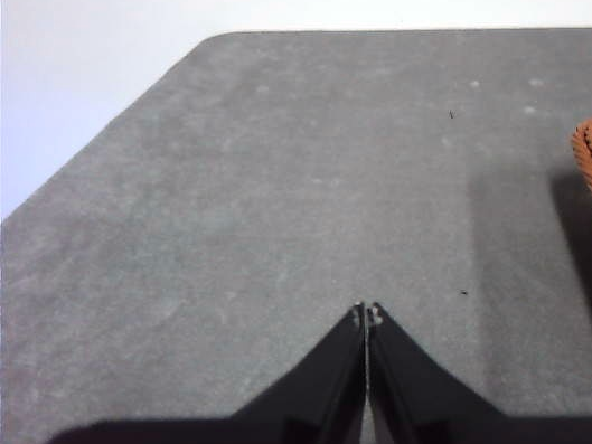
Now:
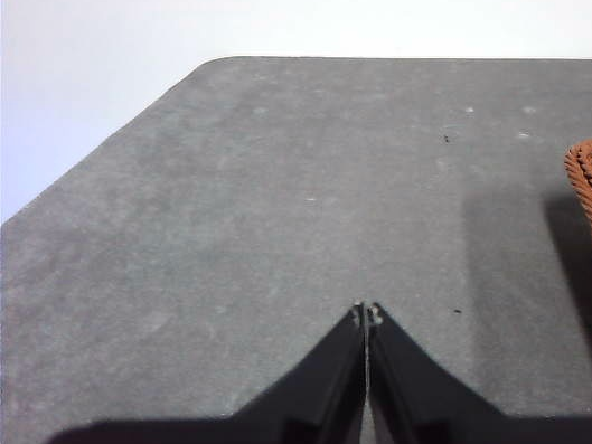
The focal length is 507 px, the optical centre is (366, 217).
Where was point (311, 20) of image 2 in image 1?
out of view
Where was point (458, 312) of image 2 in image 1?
[464, 294]
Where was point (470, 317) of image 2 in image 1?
[477, 298]
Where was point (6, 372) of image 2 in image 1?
[25, 361]
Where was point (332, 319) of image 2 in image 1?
[341, 303]
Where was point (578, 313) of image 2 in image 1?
[583, 293]
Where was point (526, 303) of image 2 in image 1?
[532, 284]
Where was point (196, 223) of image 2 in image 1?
[203, 207]
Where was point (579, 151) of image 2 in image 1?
[586, 130]
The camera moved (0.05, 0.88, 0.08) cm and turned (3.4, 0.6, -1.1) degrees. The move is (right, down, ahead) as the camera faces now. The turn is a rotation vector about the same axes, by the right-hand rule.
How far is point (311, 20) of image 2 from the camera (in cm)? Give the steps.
In image 1: out of view, so can't triangulate
Depth by eye ≈ 70.8 cm
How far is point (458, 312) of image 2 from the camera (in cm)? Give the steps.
In image 1: (464, 294)
Lens distortion: small
Without the rotation = (464, 294) rotated by (-3.4, -0.6, 1.1) degrees = (458, 327)
Parallax in y = 327 − 312 = 15 px
Pixels from centre = 327 − 217 = 110 px
Depth = (focal length × move down − pixels from centre × move ahead) ÷ parallax = (507 × 0.88 − 110 × 0.08) ÷ 15 = (446.16 − 8.8) ÷ 15 = 437.36 ÷ 15 = 29.2 cm
